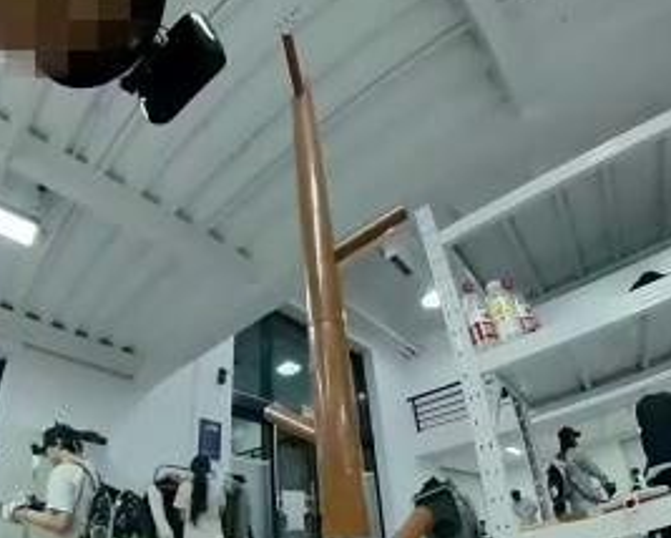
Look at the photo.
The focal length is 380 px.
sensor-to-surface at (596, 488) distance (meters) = 2.89
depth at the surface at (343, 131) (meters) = 1.97
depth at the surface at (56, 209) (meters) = 2.04
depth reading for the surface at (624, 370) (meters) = 1.03
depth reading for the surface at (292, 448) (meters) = 4.84
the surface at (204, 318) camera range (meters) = 2.83
